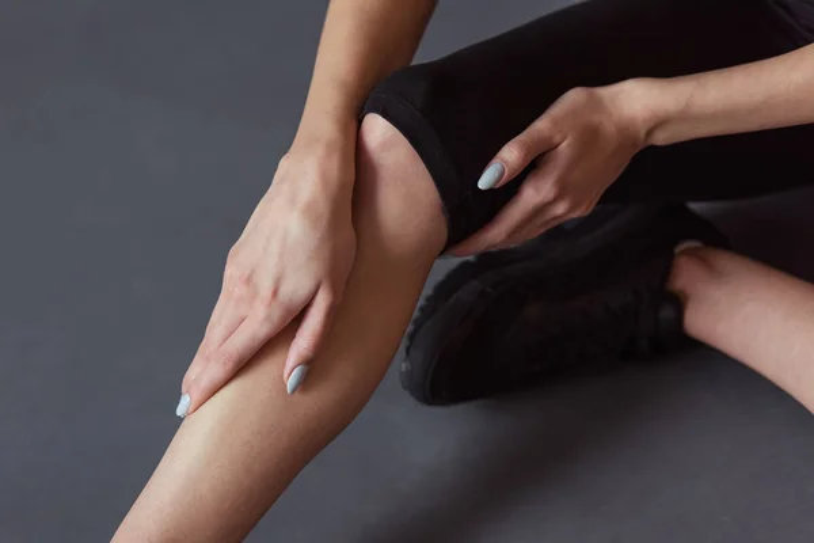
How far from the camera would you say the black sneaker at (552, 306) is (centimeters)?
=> 114.4 cm
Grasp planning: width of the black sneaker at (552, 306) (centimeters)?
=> 9.9 cm
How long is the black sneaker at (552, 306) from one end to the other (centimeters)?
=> 25.0 cm
